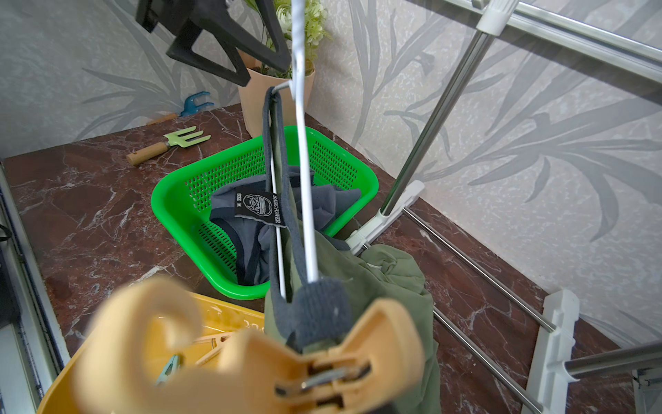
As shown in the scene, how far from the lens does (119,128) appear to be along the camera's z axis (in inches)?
24.38

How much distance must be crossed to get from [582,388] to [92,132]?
115.4cm

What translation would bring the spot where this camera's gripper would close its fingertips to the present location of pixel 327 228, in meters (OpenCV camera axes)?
(0.005, -0.020, 0.292)

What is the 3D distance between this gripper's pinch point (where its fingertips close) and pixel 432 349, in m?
0.33

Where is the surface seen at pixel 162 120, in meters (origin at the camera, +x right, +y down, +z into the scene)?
(-0.460, -0.236, 0.664)

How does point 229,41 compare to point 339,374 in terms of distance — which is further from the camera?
point 229,41

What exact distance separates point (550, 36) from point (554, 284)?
0.48 meters

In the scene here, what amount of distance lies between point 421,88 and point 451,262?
0.39 meters

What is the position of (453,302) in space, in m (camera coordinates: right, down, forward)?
(0.258, 0.174, 0.462)

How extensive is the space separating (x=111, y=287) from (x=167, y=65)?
0.55 m

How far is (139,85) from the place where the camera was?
0.60 metres

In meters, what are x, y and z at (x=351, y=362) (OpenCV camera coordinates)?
(0.009, 0.044, 0.072)

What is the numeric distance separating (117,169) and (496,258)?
880mm

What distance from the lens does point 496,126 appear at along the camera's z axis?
0.49 metres

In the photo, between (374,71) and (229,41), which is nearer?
(229,41)

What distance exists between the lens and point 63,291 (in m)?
0.34

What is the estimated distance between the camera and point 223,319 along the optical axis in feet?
1.09

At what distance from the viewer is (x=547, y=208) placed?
1.614 ft

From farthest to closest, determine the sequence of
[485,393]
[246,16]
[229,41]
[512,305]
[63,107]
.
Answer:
[246,16]
[63,107]
[512,305]
[485,393]
[229,41]

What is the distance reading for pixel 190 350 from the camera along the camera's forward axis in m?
0.32

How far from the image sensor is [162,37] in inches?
22.87

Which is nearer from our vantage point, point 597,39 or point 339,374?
point 339,374

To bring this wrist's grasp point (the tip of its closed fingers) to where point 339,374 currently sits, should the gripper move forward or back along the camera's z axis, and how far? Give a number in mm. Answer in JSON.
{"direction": "back", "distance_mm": 26}

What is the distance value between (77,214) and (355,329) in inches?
22.37

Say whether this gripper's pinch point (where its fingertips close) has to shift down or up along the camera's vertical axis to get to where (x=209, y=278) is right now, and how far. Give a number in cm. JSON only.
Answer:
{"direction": "down", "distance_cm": 3.3}

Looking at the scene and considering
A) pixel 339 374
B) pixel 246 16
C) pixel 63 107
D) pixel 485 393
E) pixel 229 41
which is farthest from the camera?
pixel 246 16

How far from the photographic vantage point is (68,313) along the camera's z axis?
32.5 cm
